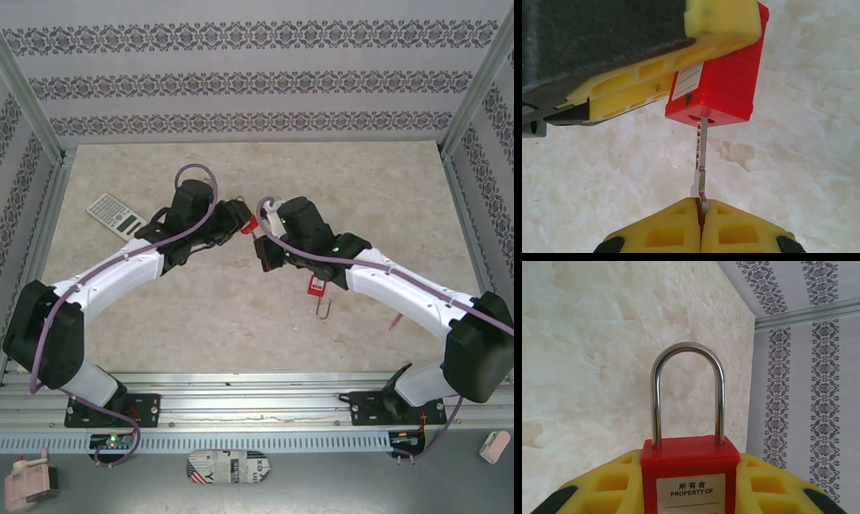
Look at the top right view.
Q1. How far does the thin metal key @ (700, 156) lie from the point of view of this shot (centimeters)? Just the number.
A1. 9.3

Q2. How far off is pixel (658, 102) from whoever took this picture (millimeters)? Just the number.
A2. 326

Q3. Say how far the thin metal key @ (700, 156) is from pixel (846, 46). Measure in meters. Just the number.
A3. 0.279

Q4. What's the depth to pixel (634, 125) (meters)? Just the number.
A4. 0.326

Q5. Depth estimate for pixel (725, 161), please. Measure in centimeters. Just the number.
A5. 27.2

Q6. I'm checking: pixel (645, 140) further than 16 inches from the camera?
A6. no

